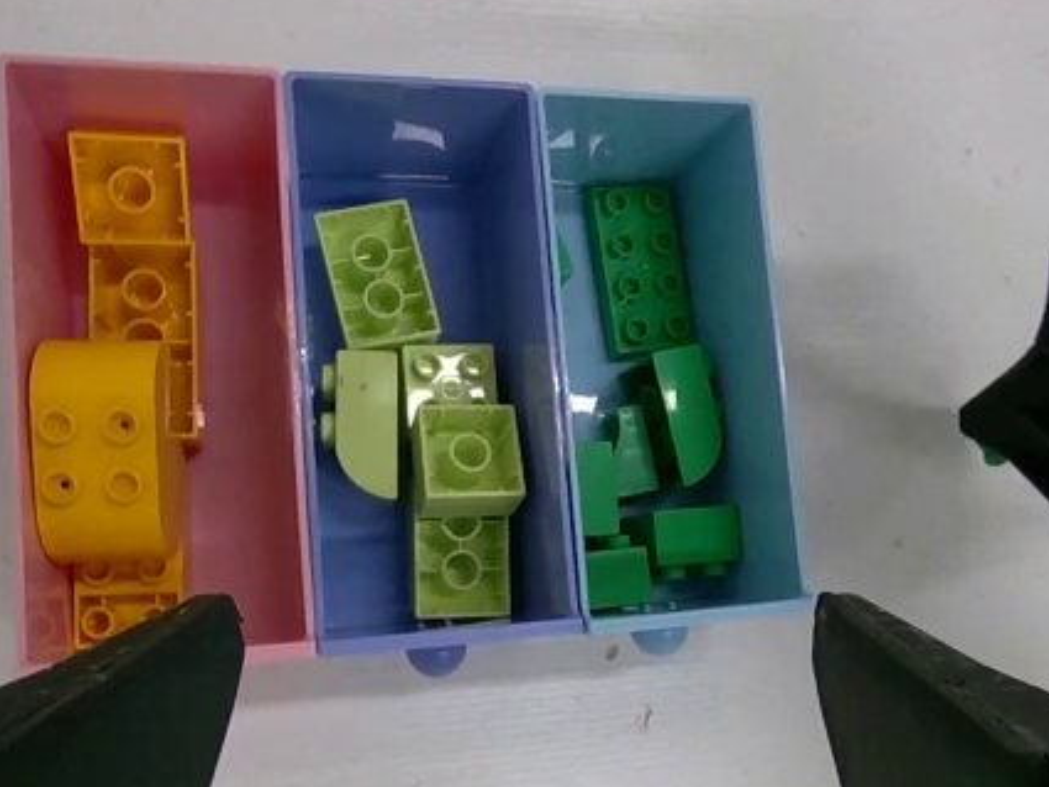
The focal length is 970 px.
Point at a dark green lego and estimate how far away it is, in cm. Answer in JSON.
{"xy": [640, 280], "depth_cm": 35.1}
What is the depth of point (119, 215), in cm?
29.1
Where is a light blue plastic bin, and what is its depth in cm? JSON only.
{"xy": [694, 144], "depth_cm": 33.5}
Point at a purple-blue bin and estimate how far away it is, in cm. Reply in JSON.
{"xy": [455, 149], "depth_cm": 31.6}
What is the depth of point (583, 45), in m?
0.38
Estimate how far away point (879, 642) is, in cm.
12.0
